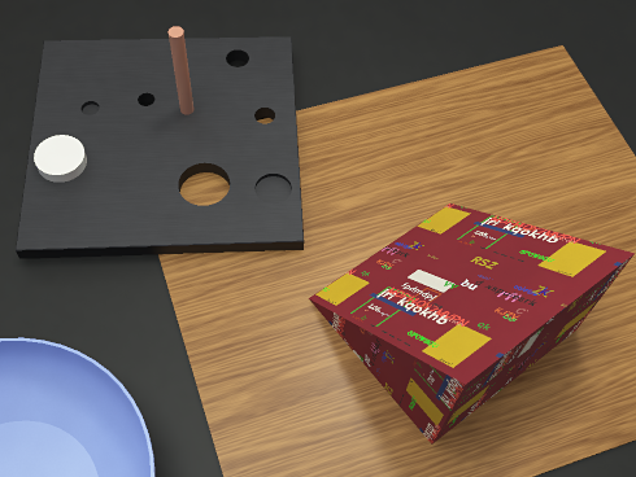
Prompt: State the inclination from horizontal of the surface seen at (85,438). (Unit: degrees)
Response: Roughly 25°.

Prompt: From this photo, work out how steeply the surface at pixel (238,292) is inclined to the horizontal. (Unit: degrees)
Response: Roughly 0°.

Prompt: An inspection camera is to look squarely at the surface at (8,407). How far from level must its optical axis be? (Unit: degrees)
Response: Roughly 64°.

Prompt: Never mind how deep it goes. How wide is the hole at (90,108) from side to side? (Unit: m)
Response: Roughly 0.01 meters.

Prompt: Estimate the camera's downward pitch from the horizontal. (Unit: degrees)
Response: Roughly 59°.

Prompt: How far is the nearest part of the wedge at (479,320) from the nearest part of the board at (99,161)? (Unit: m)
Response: Roughly 0.03 meters.

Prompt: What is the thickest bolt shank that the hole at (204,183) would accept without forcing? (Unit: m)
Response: Roughly 0.03 meters.

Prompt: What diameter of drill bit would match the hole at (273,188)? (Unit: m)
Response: Roughly 0.02 meters.

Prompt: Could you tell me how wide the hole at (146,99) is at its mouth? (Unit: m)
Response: Roughly 0.01 meters.

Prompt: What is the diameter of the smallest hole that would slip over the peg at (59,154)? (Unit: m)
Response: Roughly 0.03 meters.

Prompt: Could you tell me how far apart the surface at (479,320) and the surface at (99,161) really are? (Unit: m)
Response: Roughly 0.25 meters.

